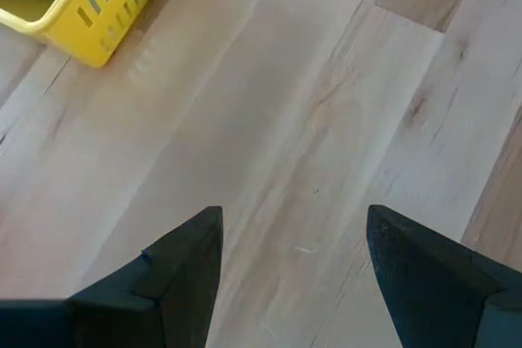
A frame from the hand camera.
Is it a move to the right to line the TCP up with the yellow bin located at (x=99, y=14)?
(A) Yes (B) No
B
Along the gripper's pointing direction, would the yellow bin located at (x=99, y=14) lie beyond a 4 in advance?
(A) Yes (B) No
B
